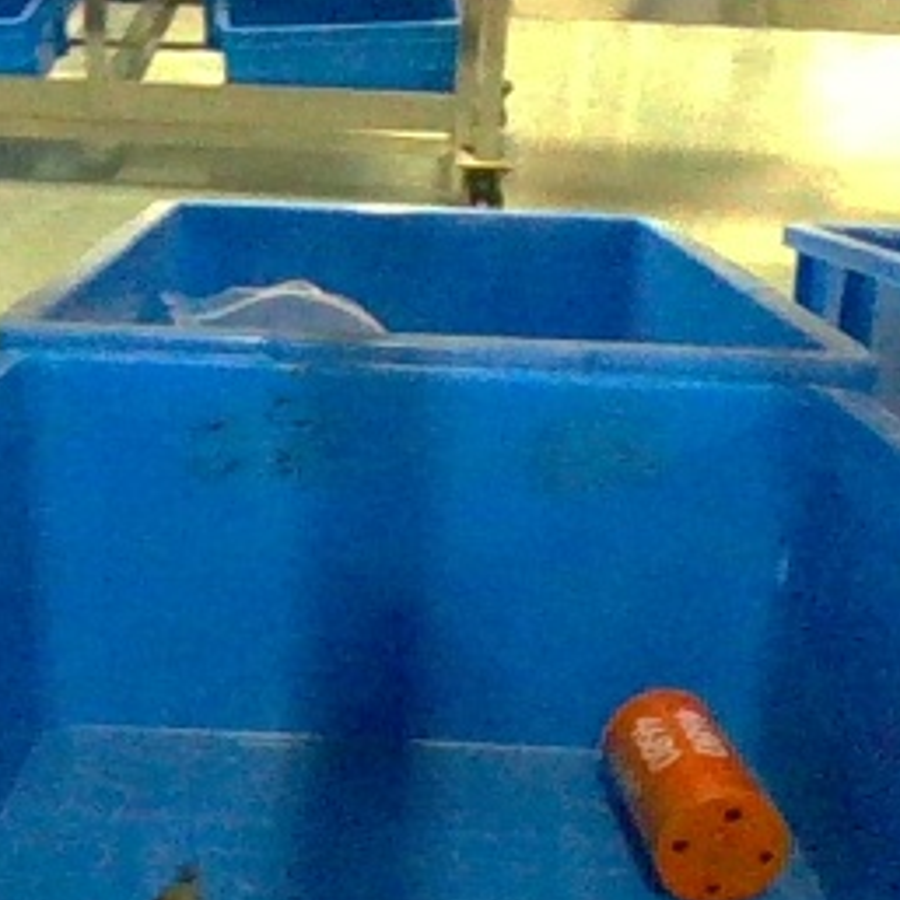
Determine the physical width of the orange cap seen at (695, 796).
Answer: 0.044 m
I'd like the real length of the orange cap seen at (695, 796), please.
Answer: 0.083 m
